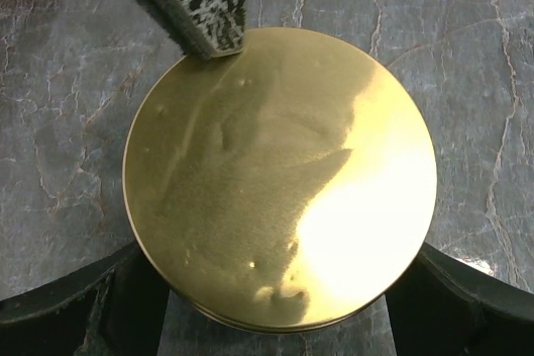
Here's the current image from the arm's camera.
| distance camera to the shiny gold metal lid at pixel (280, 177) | 10cm |
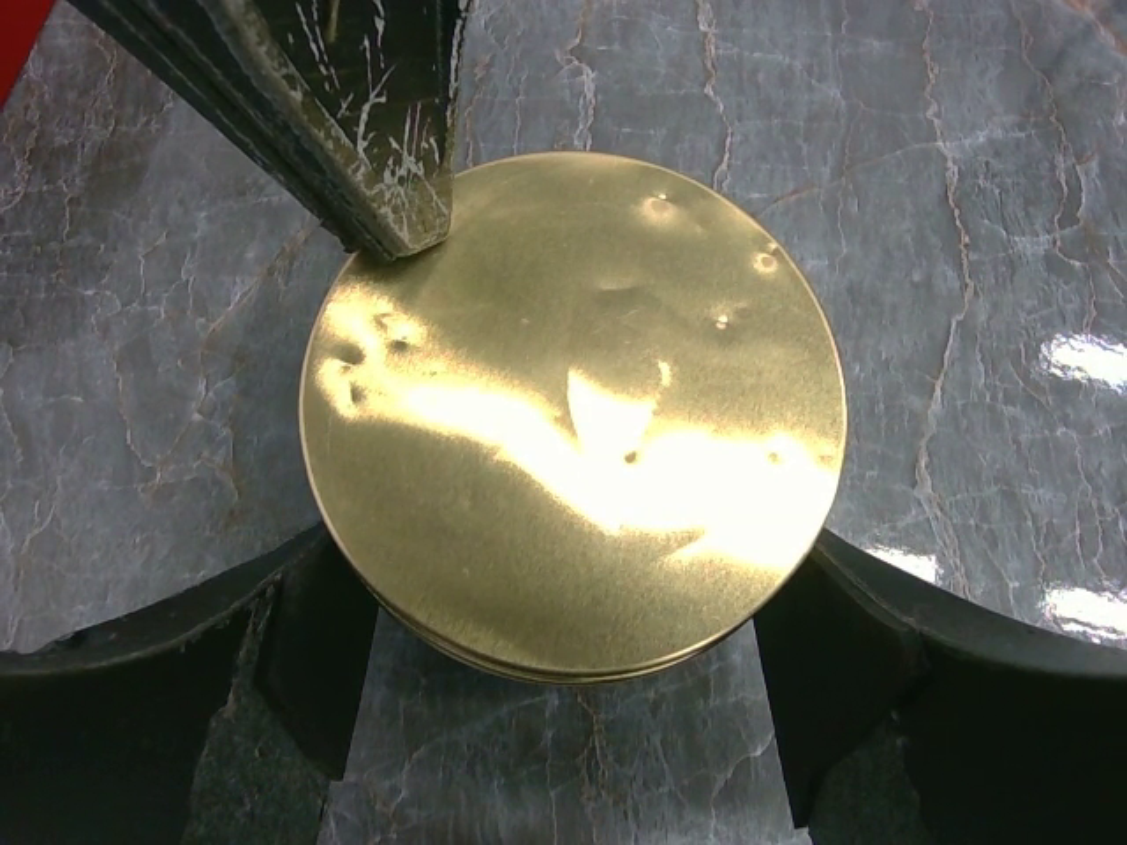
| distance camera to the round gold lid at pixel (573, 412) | 10cm |
